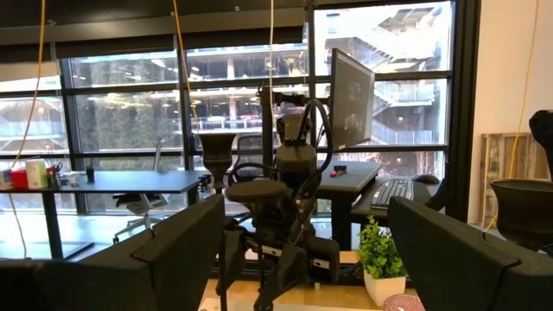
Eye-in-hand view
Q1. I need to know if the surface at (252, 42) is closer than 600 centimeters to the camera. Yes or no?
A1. yes

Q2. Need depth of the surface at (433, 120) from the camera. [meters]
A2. 3.260

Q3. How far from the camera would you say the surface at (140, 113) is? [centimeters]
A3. 345.4

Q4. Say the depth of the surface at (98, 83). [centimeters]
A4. 344.6

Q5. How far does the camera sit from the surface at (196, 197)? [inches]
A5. 92.9

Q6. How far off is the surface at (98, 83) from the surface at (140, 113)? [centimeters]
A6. 64.2

